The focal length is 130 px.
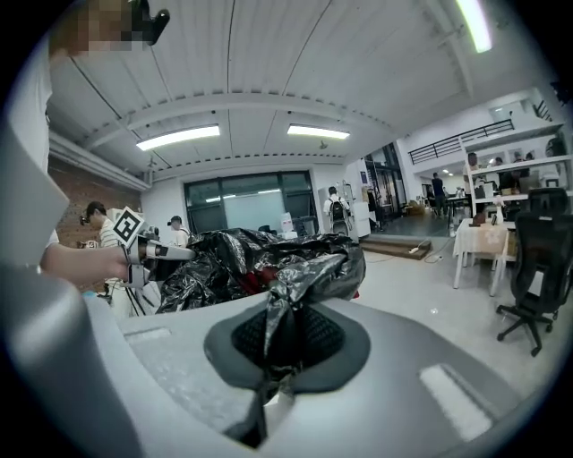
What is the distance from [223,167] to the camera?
297.5cm

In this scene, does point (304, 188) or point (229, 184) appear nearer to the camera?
point (229, 184)

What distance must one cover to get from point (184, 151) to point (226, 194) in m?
1.476

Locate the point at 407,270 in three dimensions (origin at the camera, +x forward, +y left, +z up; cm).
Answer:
(179.5, -202.3, -76.9)

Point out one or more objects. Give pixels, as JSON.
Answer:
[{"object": "bag", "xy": [300, 277]}]

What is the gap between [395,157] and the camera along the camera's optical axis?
4.338m

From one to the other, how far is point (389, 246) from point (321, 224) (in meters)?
1.927

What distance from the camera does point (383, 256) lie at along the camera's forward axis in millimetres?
2672

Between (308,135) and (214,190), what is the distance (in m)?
2.701

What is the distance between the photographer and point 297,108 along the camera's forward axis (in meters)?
1.573

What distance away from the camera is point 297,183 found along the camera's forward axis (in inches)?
156.69

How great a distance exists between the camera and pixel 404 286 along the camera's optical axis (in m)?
1.453

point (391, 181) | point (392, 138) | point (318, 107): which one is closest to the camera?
point (318, 107)

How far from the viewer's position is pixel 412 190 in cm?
388.7

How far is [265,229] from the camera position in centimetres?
281.9

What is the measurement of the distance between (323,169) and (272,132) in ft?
6.925

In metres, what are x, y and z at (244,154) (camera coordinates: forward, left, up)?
(2.960, 1.060, 1.722)

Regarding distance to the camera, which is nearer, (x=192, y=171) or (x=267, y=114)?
(x=267, y=114)
